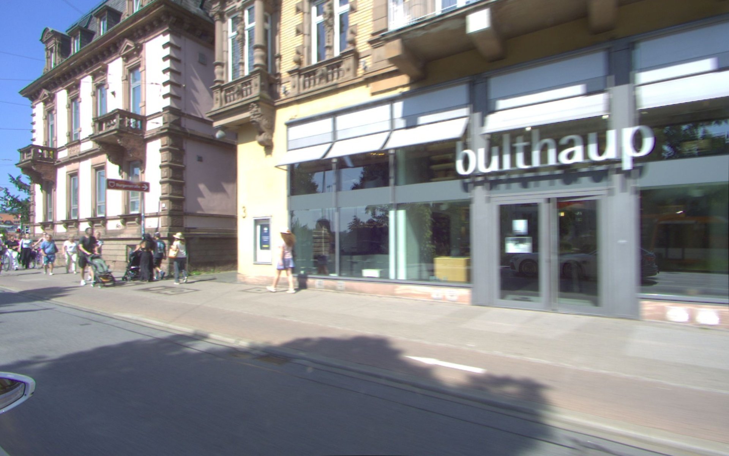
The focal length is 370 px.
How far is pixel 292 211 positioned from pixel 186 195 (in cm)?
696

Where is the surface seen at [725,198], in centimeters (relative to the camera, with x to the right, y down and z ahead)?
(792, -77, 819)

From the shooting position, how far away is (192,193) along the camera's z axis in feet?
51.2

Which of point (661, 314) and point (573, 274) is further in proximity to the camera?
point (573, 274)

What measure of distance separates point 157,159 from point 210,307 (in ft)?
33.2

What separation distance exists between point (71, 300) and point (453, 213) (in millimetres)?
10777

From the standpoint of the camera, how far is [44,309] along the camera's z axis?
26.7 ft

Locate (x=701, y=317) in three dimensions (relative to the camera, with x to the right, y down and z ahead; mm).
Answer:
(5400, 1271, 5978)

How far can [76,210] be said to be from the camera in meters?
20.4

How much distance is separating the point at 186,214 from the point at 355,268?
303 inches

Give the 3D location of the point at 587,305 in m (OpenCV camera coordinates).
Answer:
(4.71, 1.44, 7.90)

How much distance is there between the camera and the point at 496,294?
7679 mm

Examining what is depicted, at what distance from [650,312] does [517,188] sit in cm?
305

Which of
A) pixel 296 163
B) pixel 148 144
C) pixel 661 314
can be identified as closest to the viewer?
pixel 661 314

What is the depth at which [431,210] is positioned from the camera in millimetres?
10585

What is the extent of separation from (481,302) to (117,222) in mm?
16948

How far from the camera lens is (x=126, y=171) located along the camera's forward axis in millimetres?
16742

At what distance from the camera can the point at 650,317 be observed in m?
6.32

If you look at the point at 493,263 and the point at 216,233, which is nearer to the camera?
the point at 493,263

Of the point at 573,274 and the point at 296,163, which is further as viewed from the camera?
the point at 573,274

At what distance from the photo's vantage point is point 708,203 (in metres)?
9.47

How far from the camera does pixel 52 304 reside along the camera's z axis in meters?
8.77

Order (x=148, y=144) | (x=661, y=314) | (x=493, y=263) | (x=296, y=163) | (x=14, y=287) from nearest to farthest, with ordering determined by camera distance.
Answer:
(x=661, y=314) → (x=493, y=263) → (x=296, y=163) → (x=14, y=287) → (x=148, y=144)
